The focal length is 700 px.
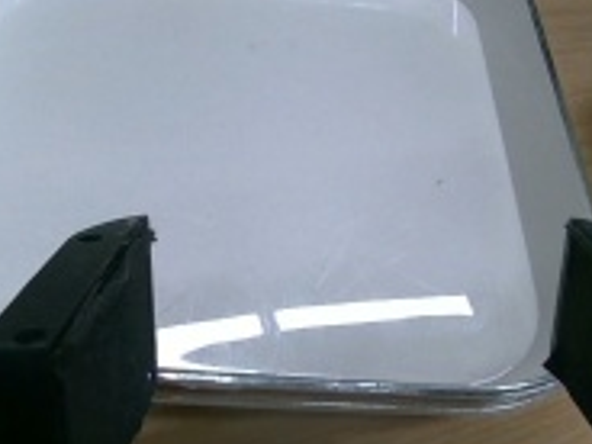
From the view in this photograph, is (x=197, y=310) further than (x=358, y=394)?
Yes

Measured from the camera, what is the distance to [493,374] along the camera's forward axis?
0.463 ft

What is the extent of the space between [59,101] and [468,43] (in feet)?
0.375

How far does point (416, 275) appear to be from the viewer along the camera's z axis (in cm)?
15.4

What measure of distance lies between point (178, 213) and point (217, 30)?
63 mm

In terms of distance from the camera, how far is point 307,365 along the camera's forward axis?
0.139 meters

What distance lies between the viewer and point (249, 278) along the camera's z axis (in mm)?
149

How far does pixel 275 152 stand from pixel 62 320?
0.103 meters

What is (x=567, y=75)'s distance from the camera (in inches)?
8.35

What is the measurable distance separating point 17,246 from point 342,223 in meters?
0.071

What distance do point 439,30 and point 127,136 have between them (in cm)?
9.7

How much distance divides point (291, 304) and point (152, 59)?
0.259 feet

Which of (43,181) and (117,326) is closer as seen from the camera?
(117,326)

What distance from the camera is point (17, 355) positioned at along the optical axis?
66 mm

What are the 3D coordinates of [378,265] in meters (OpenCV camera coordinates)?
(0.018, 0.010, 0.155)

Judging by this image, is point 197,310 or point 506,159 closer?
point 197,310

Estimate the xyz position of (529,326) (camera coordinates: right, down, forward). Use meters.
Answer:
(0.050, 0.022, 0.149)

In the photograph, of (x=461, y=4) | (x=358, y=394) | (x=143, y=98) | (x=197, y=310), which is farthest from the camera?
(x=461, y=4)

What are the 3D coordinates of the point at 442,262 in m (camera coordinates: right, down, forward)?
(0.033, 0.009, 0.157)

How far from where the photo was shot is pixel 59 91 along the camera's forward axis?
6.80 inches

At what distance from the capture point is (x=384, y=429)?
13.9 cm

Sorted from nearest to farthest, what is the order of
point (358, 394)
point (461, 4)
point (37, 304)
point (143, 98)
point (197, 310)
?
point (37, 304) → point (358, 394) → point (197, 310) → point (143, 98) → point (461, 4)

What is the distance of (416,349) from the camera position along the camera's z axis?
0.144 metres
